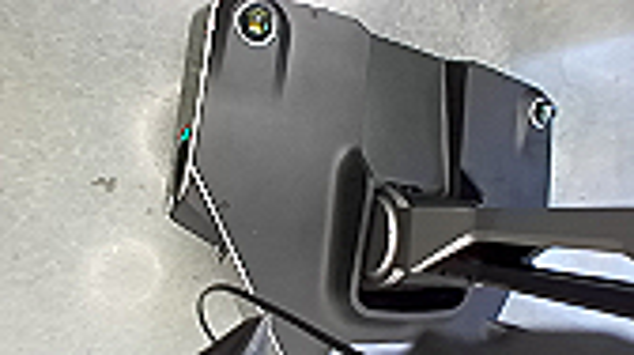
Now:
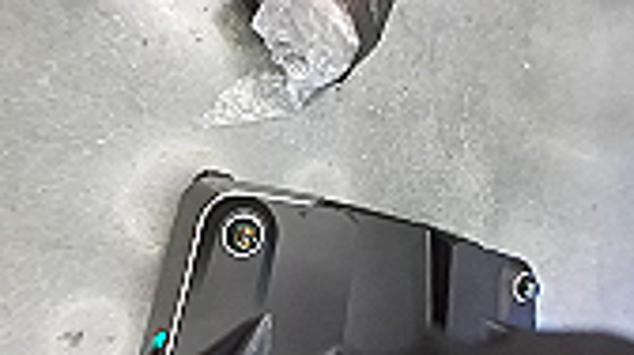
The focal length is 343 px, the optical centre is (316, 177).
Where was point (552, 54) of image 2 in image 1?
out of view
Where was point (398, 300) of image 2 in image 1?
[412, 119]
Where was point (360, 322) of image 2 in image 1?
[376, 133]
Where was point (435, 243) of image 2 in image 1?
[450, 69]
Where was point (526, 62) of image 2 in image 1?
out of view
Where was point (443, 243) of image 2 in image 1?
[458, 66]
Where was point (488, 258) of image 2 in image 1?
[503, 83]
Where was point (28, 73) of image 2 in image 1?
out of view
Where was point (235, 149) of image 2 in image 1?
out of view
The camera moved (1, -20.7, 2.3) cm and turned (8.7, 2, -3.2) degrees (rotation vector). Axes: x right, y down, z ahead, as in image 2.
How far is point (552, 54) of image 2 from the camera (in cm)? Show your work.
In image 1: out of view, so can't triangulate
Depth ~ 116.8 cm
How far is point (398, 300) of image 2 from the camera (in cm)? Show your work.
In image 1: (412, 119)
Lens distortion: small
Corrected for the turn = (412, 119) rotated by (-8.7, -2, 3.2) degrees = (400, 177)
Shift in y = 177 - 300 = -123 px
Pixels from centre = 177 - 177 = 0 px
Depth = (focal length * move down - pixels from centre * move ahead) / shift = (343 * (-20.7) - 0 * 2.3) / (-123) = (-7100.1 - 0) / (-123) = -7100.1 / (-123) = 57.7 cm
